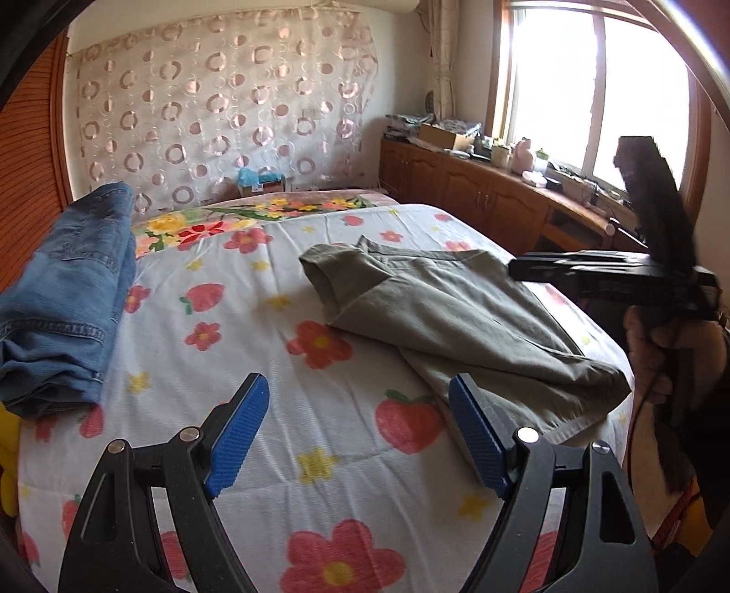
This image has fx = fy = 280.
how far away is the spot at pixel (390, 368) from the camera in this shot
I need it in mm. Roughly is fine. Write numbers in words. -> Two hundred thirteen millimetres
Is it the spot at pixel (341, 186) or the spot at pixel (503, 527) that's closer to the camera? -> The spot at pixel (503, 527)
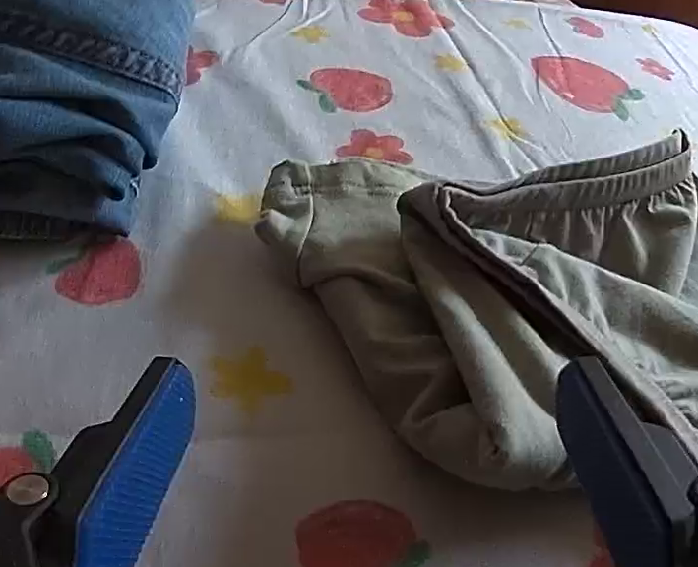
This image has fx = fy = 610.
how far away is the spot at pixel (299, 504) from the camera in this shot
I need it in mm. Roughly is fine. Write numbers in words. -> One hundred fifty-eight millimetres
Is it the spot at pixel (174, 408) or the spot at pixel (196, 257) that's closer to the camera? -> The spot at pixel (174, 408)
